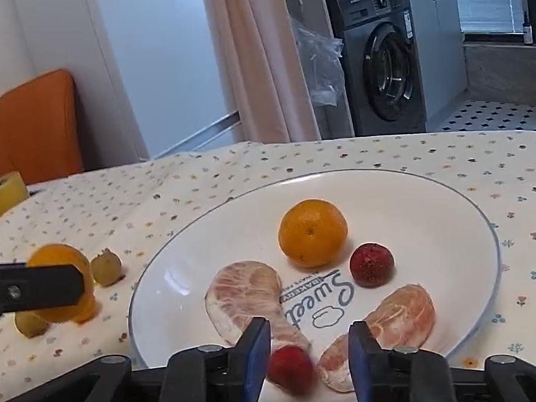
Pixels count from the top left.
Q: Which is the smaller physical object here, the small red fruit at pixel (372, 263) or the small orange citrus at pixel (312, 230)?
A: small red fruit
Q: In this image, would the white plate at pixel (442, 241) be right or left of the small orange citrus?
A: right
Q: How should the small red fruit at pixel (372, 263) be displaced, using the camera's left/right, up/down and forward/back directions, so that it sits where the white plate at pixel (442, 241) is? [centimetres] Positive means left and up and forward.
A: -4.2, +1.2, +0.1
